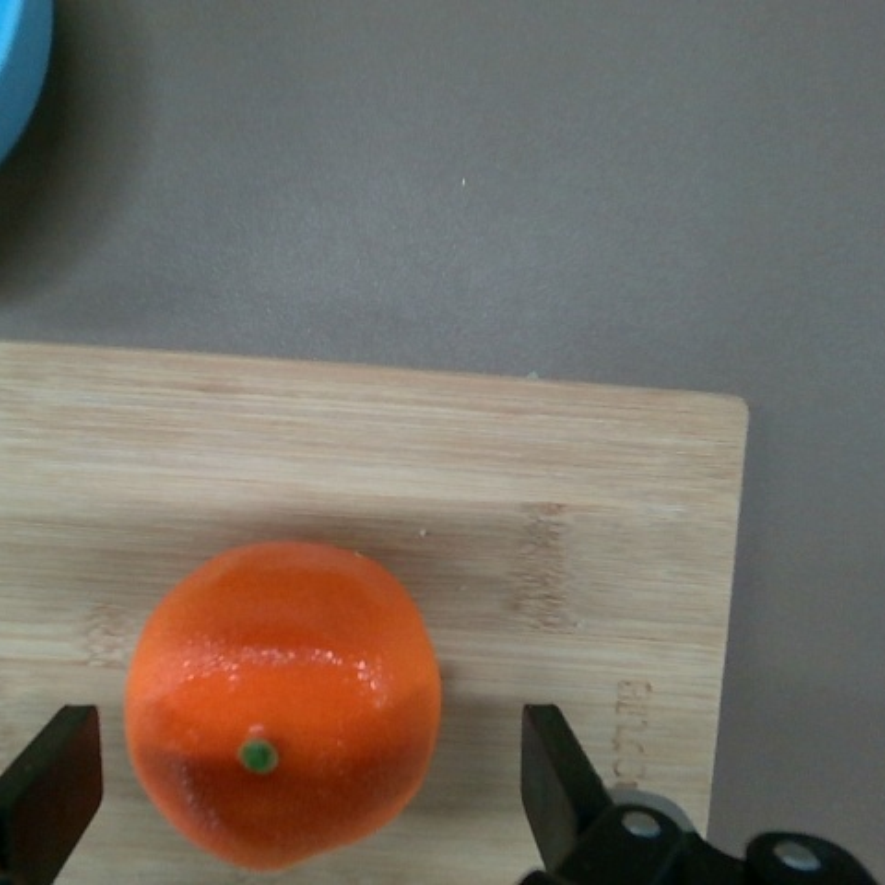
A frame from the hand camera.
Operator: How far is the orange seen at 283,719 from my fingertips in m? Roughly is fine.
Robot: 0.02m
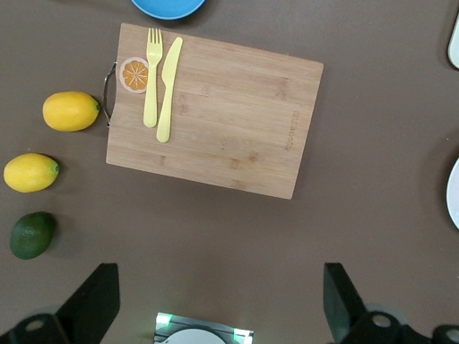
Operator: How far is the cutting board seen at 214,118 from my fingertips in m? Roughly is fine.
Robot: 0.43m
